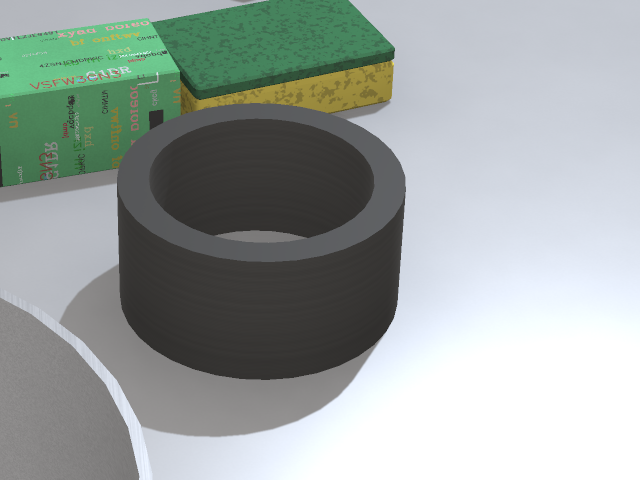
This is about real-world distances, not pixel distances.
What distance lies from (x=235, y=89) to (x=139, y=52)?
4.1 centimetres

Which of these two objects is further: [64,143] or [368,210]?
[64,143]

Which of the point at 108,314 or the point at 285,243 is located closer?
the point at 285,243

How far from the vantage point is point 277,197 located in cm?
72.0

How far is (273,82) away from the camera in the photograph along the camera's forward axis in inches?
30.48

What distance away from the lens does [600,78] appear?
2.719 feet

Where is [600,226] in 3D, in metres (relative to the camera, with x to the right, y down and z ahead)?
(0.104, -0.005, 0.739)

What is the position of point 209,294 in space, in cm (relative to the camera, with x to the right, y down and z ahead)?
(-3.6, 1.8, 64.1)

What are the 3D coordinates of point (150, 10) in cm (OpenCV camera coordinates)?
(-7.3, -10.0, 86.3)

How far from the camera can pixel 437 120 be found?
797mm

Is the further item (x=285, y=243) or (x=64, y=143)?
(x=64, y=143)

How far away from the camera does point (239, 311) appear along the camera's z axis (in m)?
0.64

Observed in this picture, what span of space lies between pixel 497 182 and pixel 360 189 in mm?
87

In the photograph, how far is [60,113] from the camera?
736mm

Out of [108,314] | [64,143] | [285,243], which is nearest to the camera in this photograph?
[285,243]

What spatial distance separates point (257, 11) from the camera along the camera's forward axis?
0.81 meters

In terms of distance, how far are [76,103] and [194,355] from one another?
0.419 ft

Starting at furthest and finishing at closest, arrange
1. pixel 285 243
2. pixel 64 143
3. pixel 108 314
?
1. pixel 64 143
2. pixel 108 314
3. pixel 285 243

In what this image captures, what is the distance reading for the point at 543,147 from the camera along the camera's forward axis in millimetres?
783

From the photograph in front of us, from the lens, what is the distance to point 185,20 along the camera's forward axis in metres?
0.80

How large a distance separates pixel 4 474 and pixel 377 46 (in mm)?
314

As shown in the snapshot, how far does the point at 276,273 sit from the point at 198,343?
41mm
